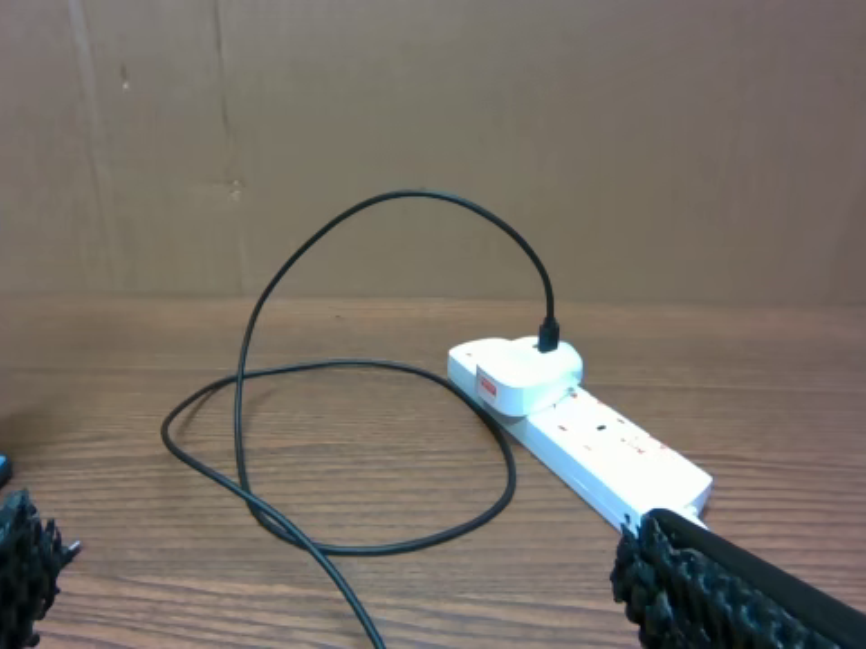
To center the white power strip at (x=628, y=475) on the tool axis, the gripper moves 15.7 centimetres right and 14.7 centimetres down.
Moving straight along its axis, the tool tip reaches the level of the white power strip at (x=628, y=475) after 19.6 centimetres.
